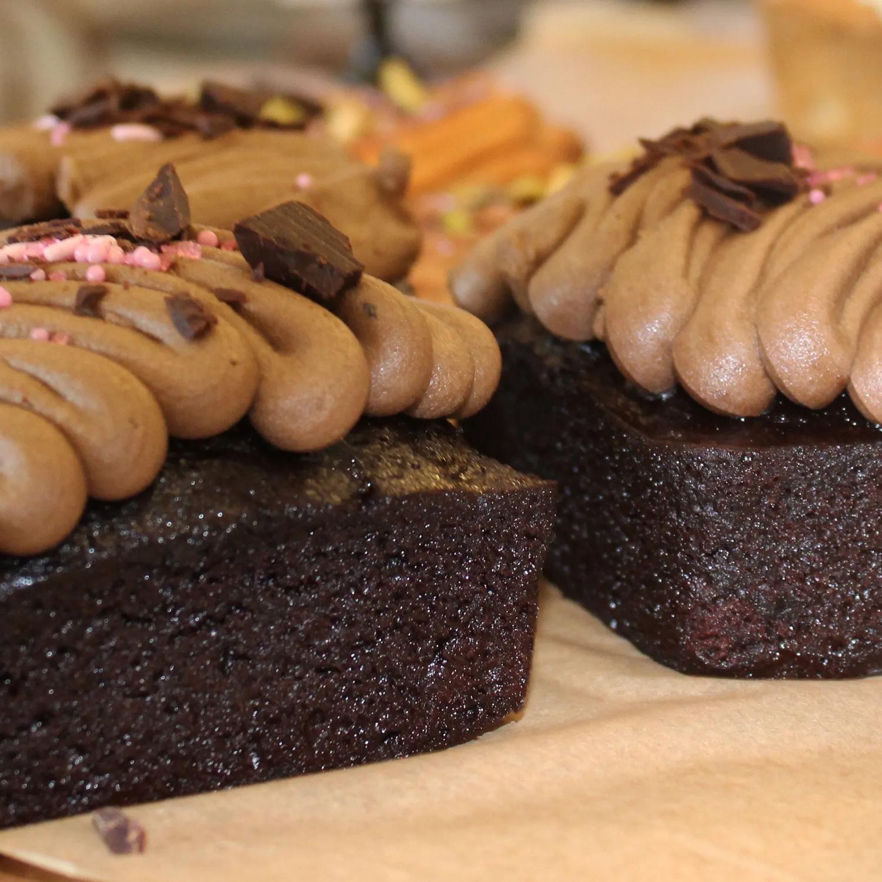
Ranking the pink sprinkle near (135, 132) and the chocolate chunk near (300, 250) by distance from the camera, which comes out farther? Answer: pink sprinkle
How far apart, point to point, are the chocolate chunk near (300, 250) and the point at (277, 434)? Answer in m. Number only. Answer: 0.027
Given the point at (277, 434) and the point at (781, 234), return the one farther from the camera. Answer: point at (781, 234)
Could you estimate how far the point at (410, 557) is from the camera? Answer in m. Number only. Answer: 0.254
